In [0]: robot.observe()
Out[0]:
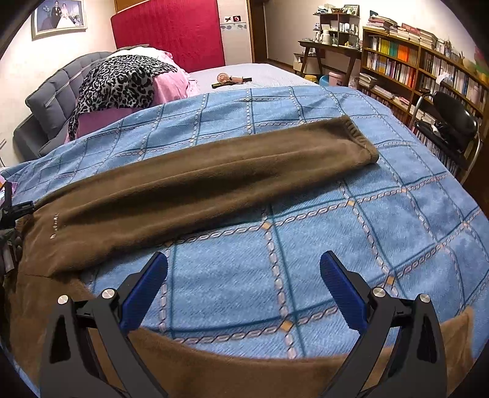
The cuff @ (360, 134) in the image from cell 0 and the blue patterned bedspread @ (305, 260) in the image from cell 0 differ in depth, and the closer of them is the blue patterned bedspread.
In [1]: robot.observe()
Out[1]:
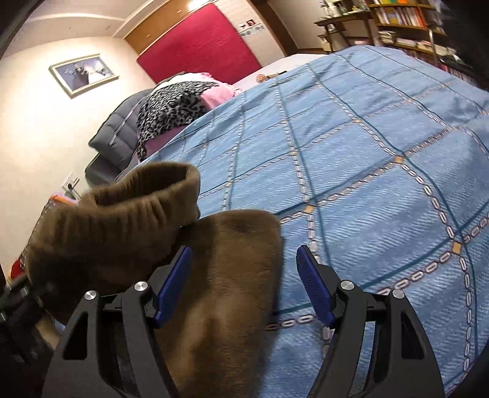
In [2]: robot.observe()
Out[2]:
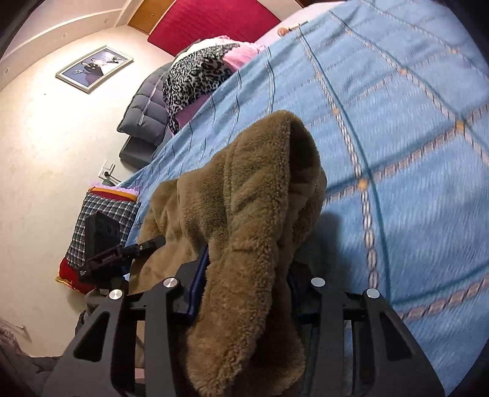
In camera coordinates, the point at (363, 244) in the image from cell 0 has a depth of 20 cm.
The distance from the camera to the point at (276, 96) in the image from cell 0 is 48 cm.
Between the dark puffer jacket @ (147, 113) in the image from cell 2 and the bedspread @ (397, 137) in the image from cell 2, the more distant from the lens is the dark puffer jacket.
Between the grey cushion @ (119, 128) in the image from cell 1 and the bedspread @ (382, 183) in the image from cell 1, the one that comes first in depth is the bedspread.
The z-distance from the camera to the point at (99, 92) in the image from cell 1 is 150 cm.
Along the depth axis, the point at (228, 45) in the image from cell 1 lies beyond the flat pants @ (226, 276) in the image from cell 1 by 231 cm.
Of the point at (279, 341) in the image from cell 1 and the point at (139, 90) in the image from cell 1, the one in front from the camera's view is the point at (279, 341) in the image from cell 1.
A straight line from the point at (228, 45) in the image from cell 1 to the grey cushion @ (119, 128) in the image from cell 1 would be 249 cm long.
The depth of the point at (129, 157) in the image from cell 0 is 38 cm.
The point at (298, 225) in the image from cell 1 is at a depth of 21 cm.
